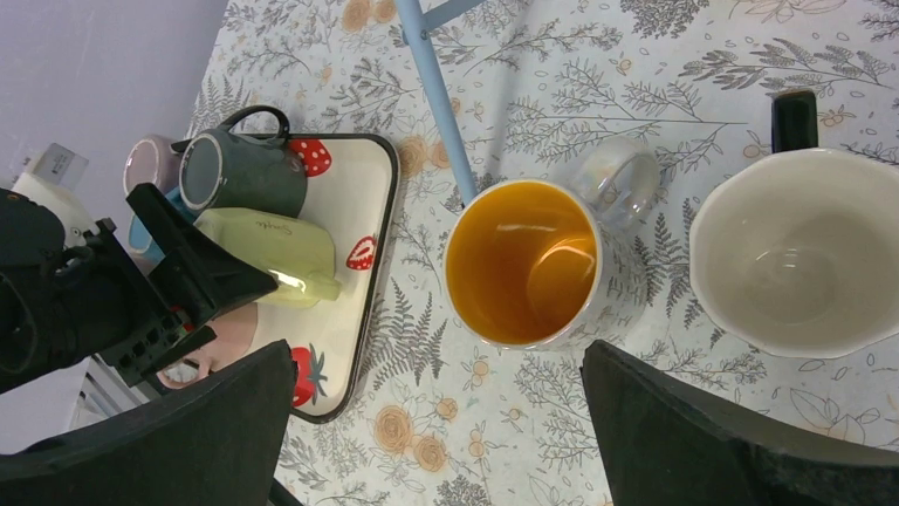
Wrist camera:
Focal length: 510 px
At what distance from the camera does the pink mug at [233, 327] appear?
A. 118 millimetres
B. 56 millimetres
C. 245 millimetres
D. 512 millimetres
D
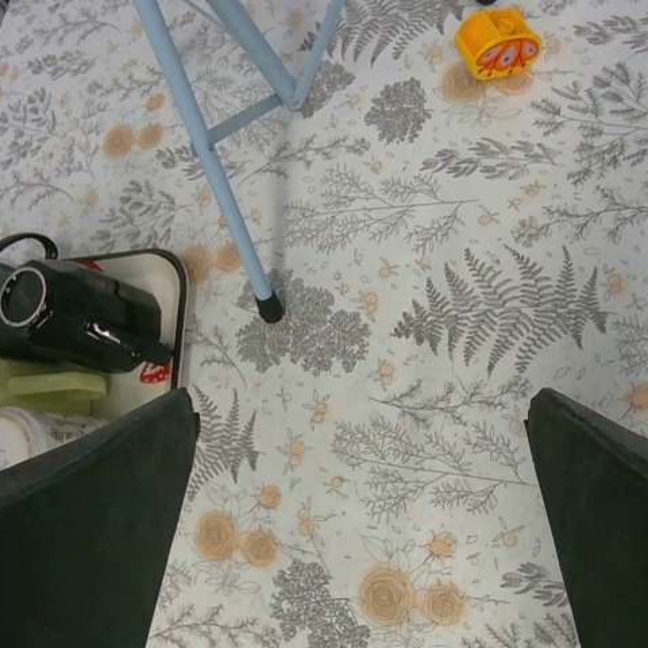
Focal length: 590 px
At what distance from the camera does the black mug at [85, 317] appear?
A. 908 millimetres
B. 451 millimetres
B
